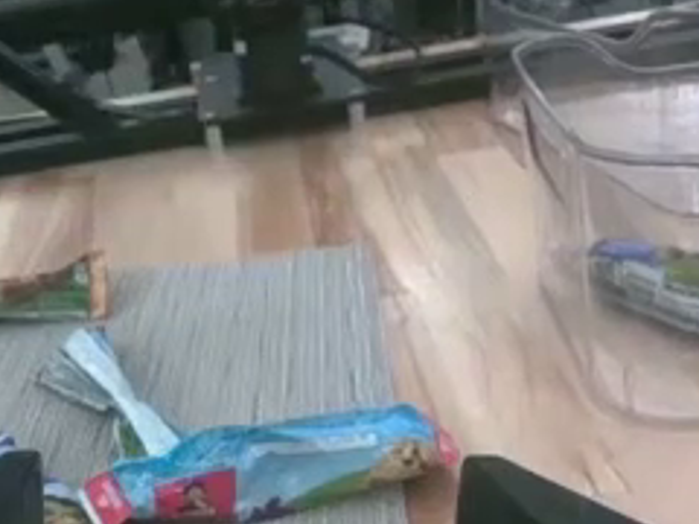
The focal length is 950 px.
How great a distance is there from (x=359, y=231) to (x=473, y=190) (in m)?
0.079

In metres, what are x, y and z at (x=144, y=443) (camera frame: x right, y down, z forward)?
(-0.079, 0.070, 0.355)

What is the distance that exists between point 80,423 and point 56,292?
0.417ft

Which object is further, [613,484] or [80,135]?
[80,135]

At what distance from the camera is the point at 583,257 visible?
0.439 meters

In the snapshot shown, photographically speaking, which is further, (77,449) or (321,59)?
(321,59)

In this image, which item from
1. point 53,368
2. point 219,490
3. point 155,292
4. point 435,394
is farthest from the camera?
point 155,292

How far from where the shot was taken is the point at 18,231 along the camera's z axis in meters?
0.610

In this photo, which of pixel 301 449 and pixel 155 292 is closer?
pixel 301 449

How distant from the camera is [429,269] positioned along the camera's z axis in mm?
503

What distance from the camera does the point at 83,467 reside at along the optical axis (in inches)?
14.47

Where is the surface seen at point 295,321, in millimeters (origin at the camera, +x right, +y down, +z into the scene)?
(-27, 29, 463)

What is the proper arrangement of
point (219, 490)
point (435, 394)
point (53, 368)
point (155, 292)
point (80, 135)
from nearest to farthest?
point (219, 490)
point (435, 394)
point (53, 368)
point (155, 292)
point (80, 135)

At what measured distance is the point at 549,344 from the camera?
1.401 feet

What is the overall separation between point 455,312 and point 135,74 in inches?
30.85

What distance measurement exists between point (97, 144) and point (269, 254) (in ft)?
0.827

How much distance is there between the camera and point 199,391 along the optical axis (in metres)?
0.415

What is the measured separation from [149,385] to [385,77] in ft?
1.327

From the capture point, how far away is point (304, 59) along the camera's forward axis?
728 millimetres

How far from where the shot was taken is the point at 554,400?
1.282 ft

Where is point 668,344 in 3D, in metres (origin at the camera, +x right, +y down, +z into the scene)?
(0.126, 0.035, 0.414)

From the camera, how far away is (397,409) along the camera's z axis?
1.158 feet

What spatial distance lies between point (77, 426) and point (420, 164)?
32.2cm
